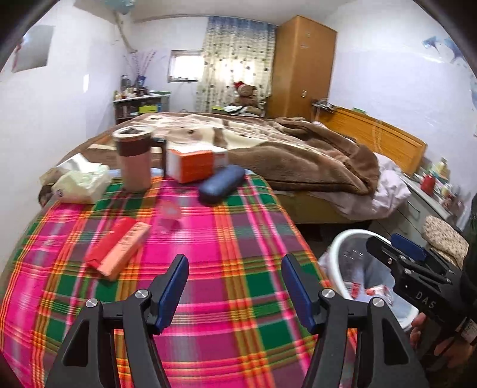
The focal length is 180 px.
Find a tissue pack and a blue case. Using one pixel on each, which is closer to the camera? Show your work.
Tissue pack: pixel (82, 185), depth ≈ 27.6 cm
Blue case: pixel (222, 185), depth ≈ 37.9 cm
Compare the depths: 27.6 < 37.9
Answer: tissue pack
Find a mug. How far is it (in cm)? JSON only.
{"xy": [134, 158], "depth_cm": 31.3}
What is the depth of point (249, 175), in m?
0.471
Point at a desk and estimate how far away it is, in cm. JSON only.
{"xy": [208, 298], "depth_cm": 20.4}
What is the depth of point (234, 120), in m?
1.595
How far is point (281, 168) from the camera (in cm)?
68.0
